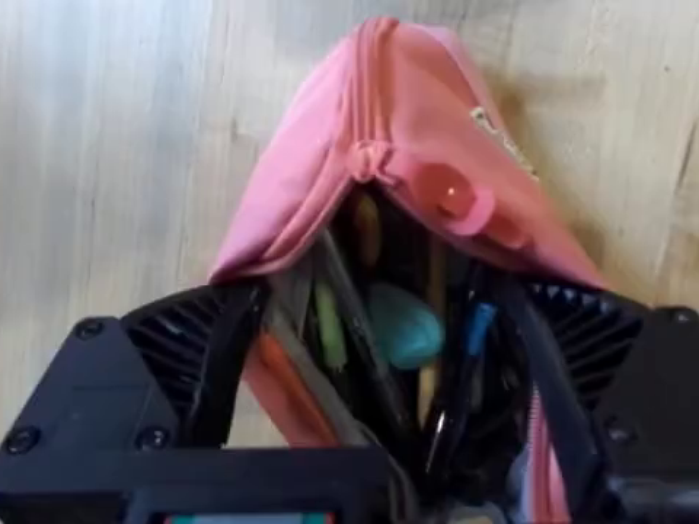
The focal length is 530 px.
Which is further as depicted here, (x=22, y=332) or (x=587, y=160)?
(x=22, y=332)

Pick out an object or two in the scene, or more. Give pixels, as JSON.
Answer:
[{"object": "bag", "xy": [348, 146]}]

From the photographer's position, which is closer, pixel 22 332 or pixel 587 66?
pixel 587 66

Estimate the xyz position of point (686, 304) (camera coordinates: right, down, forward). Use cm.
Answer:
(16.4, 2.1, 25.0)

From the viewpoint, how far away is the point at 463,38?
0.785ft

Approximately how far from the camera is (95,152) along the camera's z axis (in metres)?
0.263

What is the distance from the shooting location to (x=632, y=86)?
0.236 meters

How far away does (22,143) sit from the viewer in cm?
26.5

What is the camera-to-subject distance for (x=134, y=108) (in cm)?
25.8

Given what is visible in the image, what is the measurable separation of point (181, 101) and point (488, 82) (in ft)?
0.472

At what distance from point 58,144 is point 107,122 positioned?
0.086 feet

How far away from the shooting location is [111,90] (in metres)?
0.258

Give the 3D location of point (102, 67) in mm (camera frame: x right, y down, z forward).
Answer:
(-116, -92, 257)

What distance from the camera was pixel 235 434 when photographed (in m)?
0.288

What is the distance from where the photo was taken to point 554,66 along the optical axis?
0.779 feet

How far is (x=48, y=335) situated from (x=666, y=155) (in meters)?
0.313

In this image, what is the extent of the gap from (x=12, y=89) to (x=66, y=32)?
0.125ft
